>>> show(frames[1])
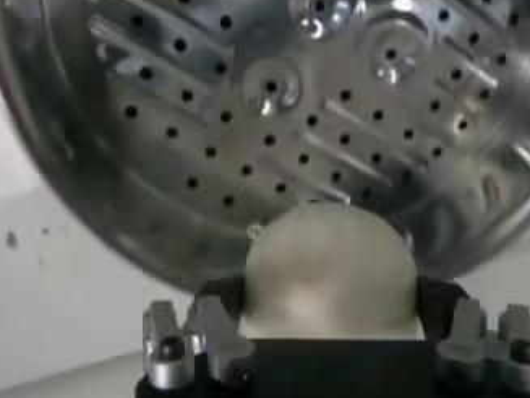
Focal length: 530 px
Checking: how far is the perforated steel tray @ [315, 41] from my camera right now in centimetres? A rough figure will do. about 29 cm
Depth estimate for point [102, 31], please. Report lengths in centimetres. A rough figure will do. about 28 cm
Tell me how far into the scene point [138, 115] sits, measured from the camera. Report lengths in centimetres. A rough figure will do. about 30 cm
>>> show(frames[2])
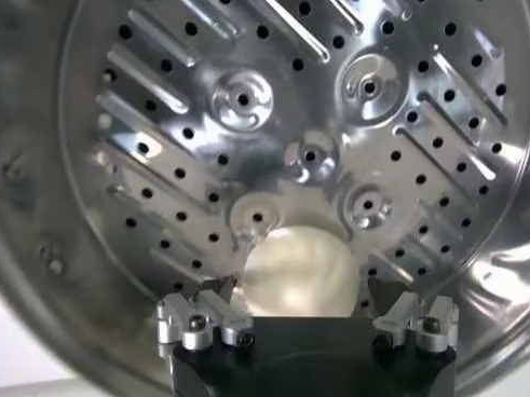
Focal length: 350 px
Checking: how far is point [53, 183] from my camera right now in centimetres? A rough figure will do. about 20 cm
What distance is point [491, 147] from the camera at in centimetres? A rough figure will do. about 21 cm
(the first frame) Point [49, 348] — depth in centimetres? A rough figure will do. about 54 cm
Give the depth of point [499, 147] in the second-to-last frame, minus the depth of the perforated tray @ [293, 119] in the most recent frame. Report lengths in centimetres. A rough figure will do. 11 cm
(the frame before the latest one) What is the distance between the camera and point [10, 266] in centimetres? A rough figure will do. about 50 cm
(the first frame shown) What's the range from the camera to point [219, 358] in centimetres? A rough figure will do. about 15 cm
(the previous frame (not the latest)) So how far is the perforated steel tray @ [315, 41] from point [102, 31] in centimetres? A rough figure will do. about 11 cm
